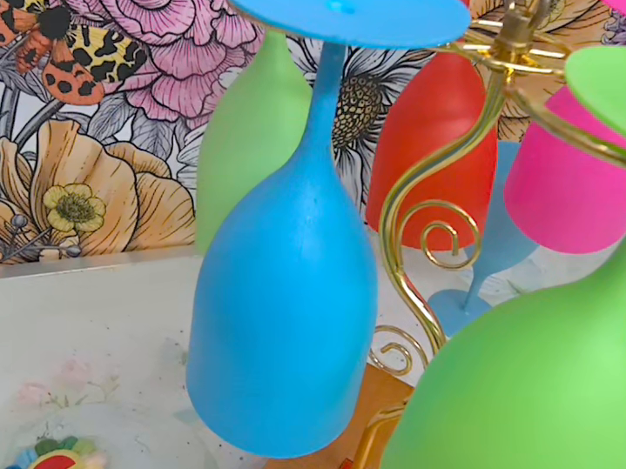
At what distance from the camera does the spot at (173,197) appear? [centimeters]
62.2 cm
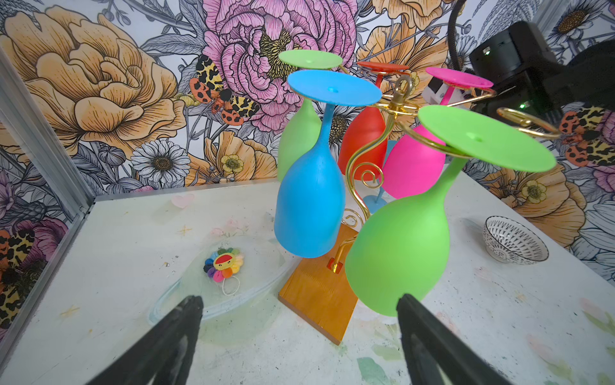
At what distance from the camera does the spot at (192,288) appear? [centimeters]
38.6 cm
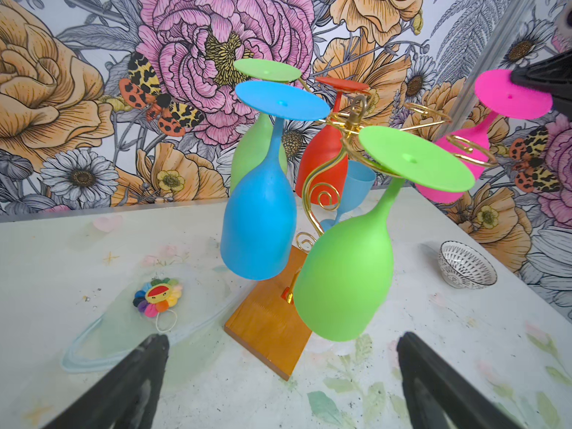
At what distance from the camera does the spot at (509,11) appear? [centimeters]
63.9 cm
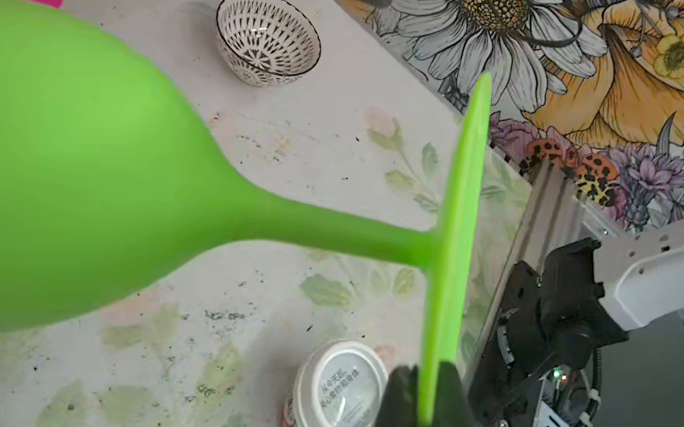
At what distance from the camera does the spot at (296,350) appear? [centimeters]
47.9 cm
